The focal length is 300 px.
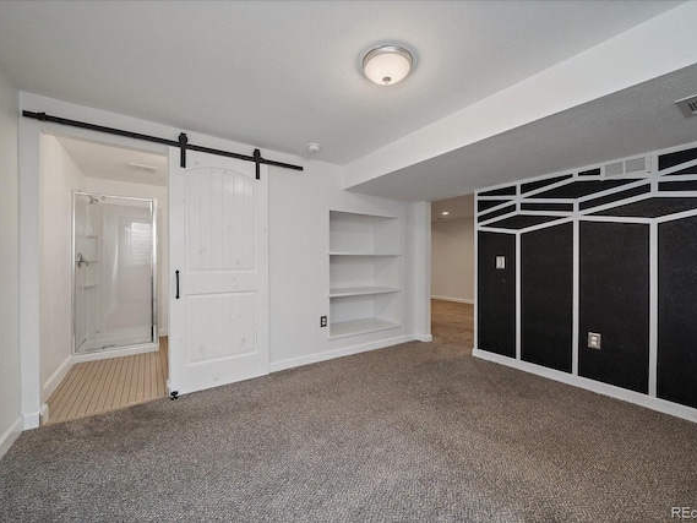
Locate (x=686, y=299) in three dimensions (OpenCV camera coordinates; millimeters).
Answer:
(2548, 286, 2183)

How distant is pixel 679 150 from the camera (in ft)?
7.28

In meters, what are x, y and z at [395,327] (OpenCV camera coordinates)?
(0.65, 0.92, 4.17)

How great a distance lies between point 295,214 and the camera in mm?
3330

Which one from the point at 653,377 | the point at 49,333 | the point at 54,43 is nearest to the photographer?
the point at 54,43

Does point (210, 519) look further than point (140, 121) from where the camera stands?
No

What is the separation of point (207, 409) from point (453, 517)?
1902mm

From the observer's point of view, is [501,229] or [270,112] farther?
[501,229]

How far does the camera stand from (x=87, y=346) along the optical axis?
379 cm

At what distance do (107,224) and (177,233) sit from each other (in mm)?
2315

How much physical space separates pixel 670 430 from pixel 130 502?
3.30 metres

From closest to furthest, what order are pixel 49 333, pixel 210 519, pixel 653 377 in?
1. pixel 210 519
2. pixel 653 377
3. pixel 49 333

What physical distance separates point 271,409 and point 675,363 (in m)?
3.13

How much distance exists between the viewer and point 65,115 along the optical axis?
2282mm

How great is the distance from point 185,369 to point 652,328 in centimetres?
390

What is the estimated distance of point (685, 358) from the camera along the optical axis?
7.15ft

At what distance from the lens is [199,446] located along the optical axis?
76.2 inches

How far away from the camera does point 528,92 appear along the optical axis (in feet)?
5.95

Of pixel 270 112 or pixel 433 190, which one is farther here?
pixel 433 190

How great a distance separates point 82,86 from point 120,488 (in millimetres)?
2435

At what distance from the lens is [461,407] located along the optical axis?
239 cm

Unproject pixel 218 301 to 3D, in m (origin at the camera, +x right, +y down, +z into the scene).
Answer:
(-1.20, 0.38, 2.86)

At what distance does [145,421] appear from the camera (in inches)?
88.3
